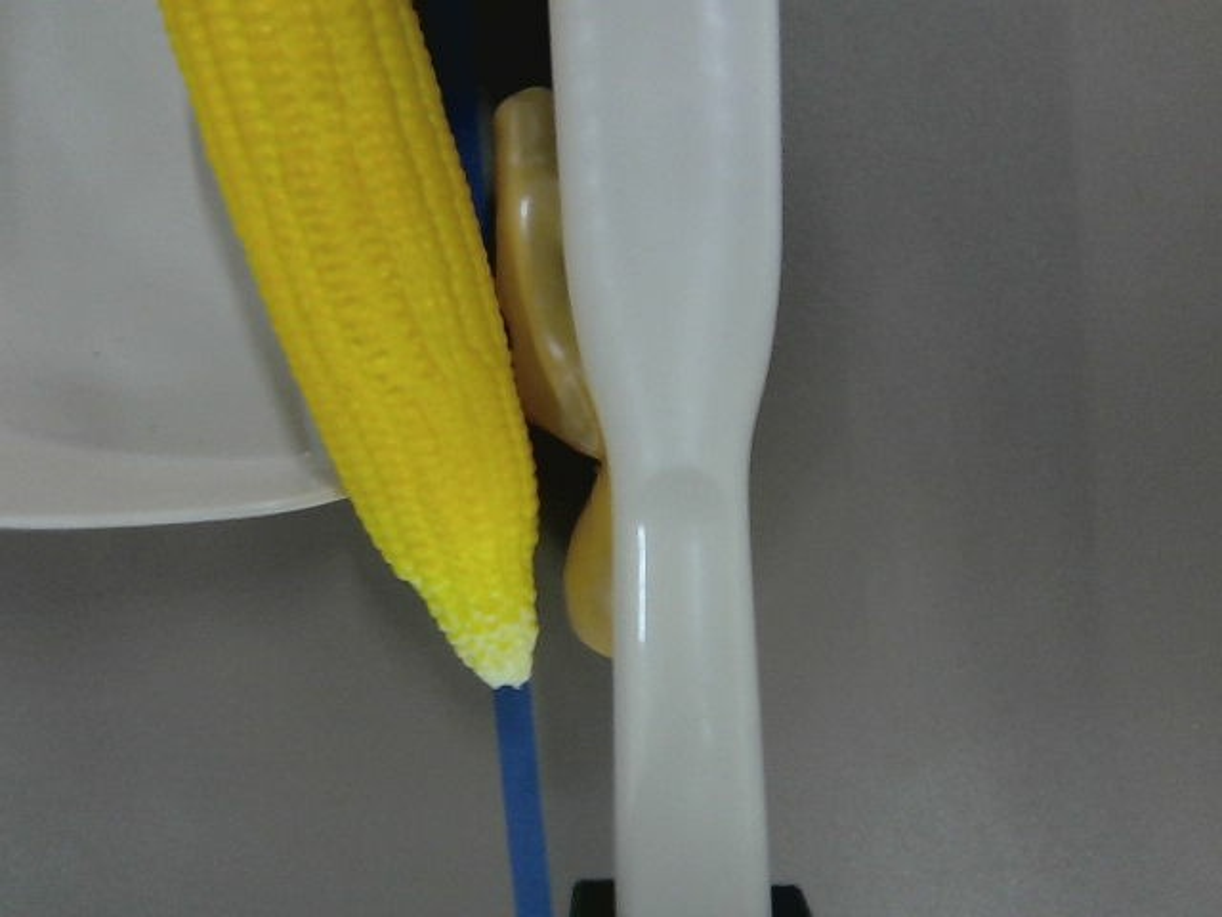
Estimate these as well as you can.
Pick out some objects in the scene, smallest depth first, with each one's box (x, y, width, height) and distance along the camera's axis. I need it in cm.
1. yellow corn cob: [162, 0, 375, 686]; 17.2 cm
2. yellow plastic object: [495, 88, 118, 569]; 19.0 cm
3. blue plastic stick: [422, 0, 130, 917]; 21.8 cm
4. white plate: [0, 0, 340, 527]; 22.7 cm

